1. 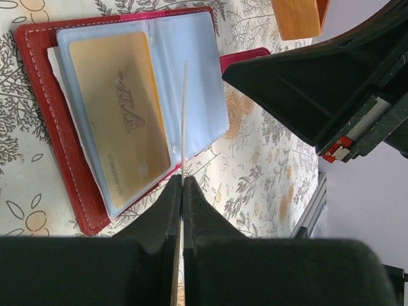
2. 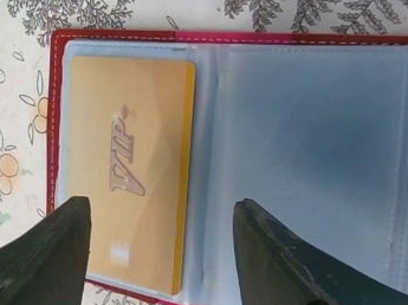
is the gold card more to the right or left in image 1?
left
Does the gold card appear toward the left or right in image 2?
left
